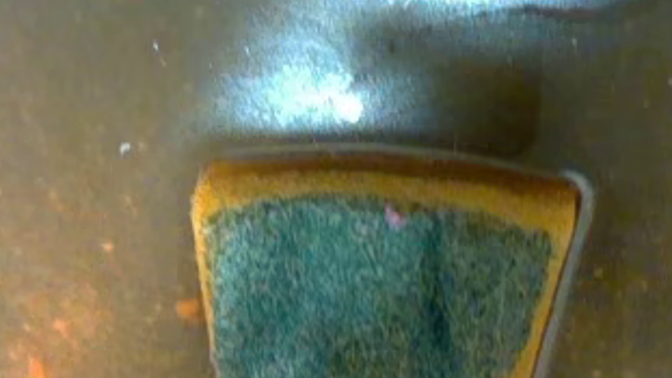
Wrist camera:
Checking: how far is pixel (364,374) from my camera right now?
around 0.091 m

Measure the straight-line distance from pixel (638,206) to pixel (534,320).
around 0.030 m

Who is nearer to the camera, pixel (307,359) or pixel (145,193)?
pixel (307,359)

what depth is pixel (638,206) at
around 0.106 m

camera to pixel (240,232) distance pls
around 0.092 m

